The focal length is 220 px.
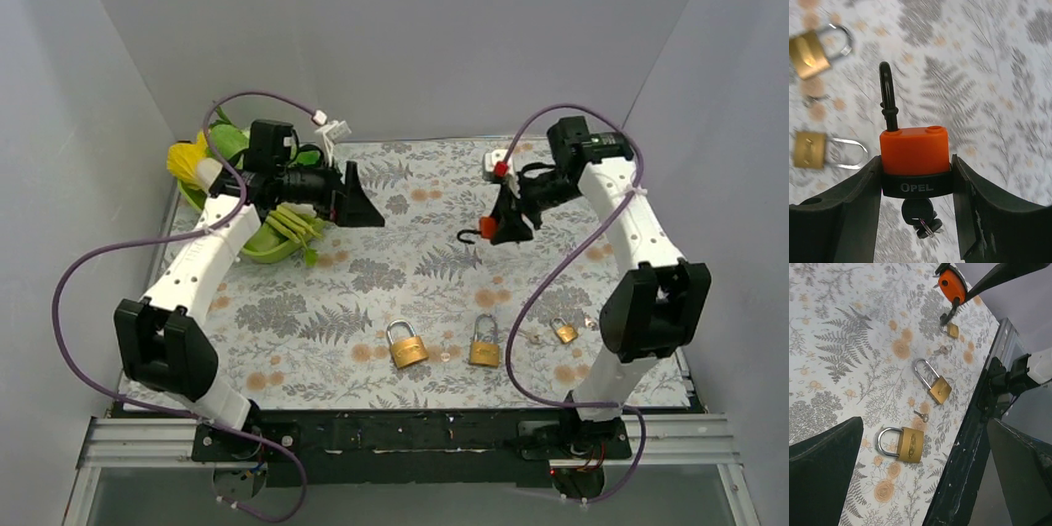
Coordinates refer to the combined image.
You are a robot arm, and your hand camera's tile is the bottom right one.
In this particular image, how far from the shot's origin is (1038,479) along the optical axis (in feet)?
0.267

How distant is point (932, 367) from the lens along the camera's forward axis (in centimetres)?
51.6

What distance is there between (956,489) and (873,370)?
13.06 inches

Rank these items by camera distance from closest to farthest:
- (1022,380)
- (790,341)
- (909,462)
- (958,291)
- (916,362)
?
(958,291), (790,341), (909,462), (916,362), (1022,380)

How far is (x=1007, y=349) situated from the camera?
29.16 inches

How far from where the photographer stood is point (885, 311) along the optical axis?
0.467 metres

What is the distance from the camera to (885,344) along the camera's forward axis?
45.4cm

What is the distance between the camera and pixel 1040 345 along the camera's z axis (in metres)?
0.799

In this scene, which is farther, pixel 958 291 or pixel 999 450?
pixel 958 291

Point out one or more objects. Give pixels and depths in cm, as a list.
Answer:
- orange padlock (950, 285): 27.5 cm
- small loose key (920, 416): 47.5 cm

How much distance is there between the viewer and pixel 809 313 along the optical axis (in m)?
0.373

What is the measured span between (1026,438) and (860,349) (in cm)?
37.3

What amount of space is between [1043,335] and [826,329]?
72.8cm

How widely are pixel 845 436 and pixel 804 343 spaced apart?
30.3 cm

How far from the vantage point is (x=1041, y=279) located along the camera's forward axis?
0.620 metres

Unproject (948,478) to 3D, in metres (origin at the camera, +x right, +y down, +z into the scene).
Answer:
(0.064, 0.196, 0.493)

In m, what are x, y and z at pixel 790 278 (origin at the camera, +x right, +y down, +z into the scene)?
(-0.219, -0.195, 0.366)

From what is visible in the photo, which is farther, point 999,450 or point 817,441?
point 999,450
